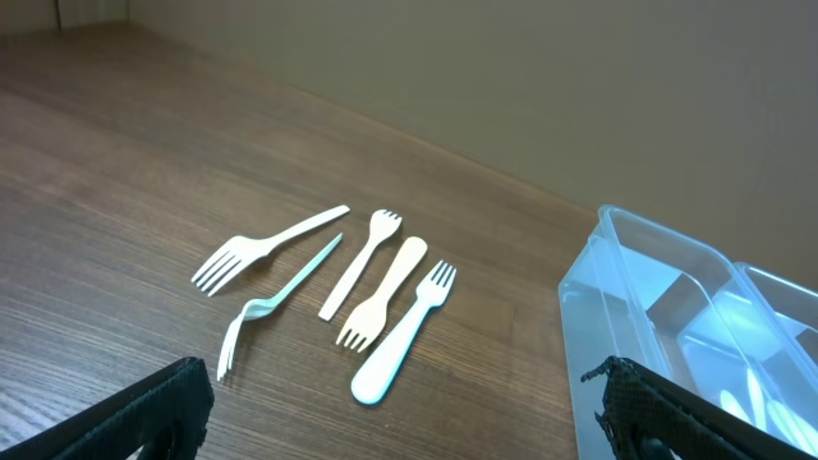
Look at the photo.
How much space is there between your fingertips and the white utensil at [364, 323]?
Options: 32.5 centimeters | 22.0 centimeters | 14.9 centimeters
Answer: 22.0 centimeters
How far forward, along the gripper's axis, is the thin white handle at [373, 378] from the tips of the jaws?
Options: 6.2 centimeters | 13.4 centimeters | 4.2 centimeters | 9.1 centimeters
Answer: 13.4 centimeters
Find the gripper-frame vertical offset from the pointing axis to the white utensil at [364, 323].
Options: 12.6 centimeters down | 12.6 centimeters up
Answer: 12.6 centimeters down
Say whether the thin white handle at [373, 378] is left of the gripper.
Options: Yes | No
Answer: Yes
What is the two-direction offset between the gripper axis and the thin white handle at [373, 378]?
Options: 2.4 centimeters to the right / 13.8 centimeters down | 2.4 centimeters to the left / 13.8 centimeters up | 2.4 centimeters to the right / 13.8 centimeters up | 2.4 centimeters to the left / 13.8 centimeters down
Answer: 2.4 centimeters to the left / 13.8 centimeters down
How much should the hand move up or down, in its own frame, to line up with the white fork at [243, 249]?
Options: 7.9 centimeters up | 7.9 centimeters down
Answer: 7.9 centimeters down
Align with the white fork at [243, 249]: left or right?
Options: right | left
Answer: left
